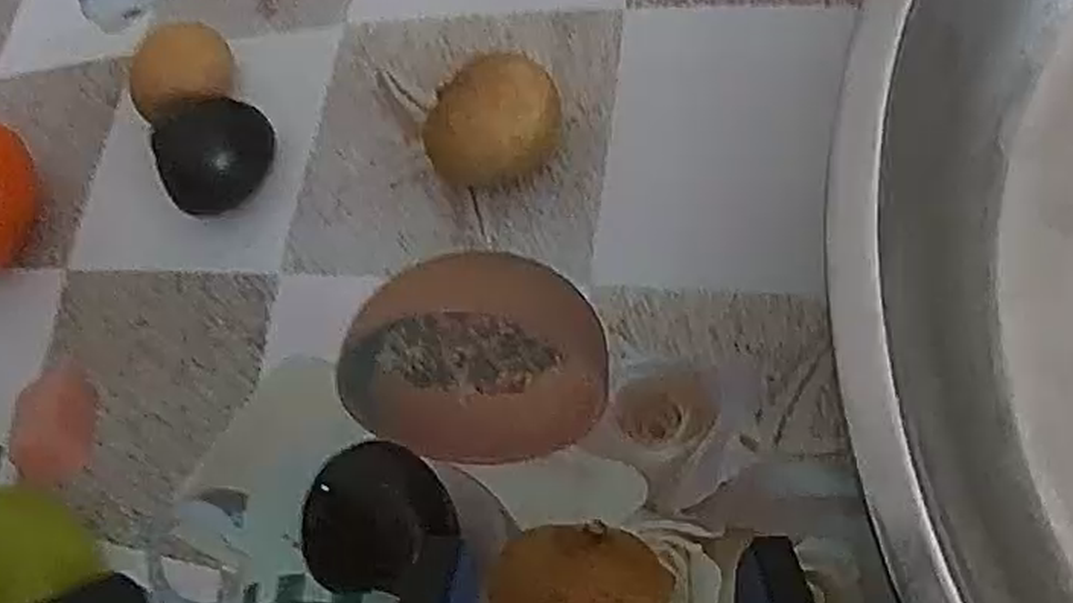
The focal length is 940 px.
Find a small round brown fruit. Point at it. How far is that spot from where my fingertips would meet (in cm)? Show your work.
Where the fingertips would meet: pixel (605, 582), depth ≈ 12.9 cm
Small round brown fruit: pixel (495, 113), depth ≈ 16.5 cm
Forward = object depth - fingertip depth = 16.5 - 12.9 = 3.6 cm
Right of the fingertips ≈ -2.0 cm
Down from the fingertips ≈ -7.5 cm
Total distance = sqrt(forward^2 + right^2 + down^2) = sqrt(3.6^2 + (-2.0)^2 + (-7.5)^2) = 8.6 cm
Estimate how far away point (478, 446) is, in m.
0.165
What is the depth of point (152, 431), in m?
0.183
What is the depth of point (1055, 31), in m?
0.155
